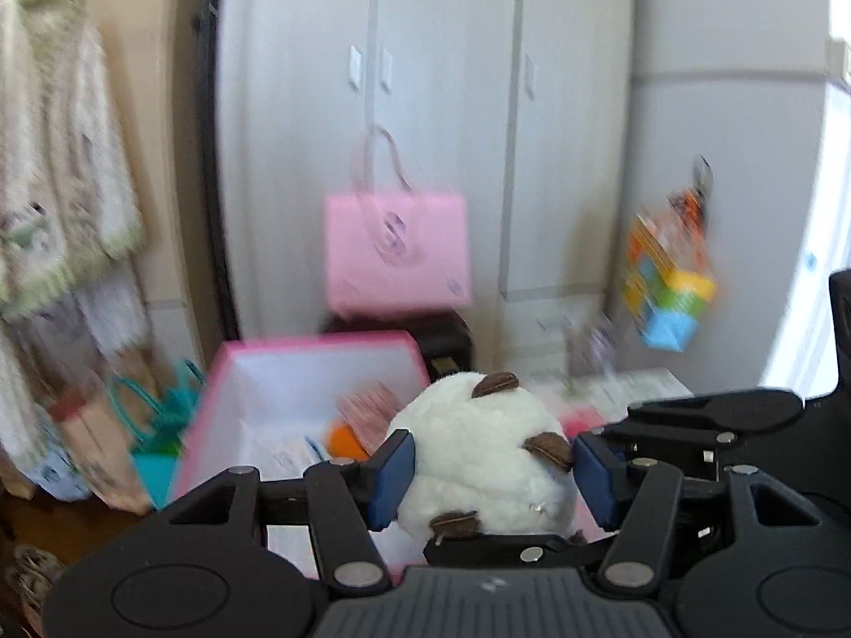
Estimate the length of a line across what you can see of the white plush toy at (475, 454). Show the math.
Physical span ≈ 4.8 cm
Endpoints: (417, 458), (570, 450)
Span in the image = √((570 − 417)² + (458 − 450)²) = 153 px
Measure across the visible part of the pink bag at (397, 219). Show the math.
Physical span ≈ 31.6 cm
Endpoints: (324, 224), (465, 215)
Span in the image = √((465 − 324)² + (224 − 215)²) = 141 px
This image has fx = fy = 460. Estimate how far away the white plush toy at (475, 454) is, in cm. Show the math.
Distance = focal length × physical span / span in the image = 460 × 4.8 / 153 = 14.4 cm
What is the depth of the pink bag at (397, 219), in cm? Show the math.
Distance = focal length × physical span / span in the image = 460 × 31.6 / 141 = 103.1 cm
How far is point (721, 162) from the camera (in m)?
0.871
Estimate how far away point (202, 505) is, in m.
0.075
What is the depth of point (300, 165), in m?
0.928
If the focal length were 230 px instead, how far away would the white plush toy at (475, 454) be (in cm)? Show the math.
Distance = focal length × physical span / span in the image = 230 × 4.8 / 153 = 7.2 cm
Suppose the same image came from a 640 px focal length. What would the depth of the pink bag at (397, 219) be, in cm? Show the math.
Distance = focal length × physical span / span in the image = 640 × 31.6 / 141 = 143.4 cm
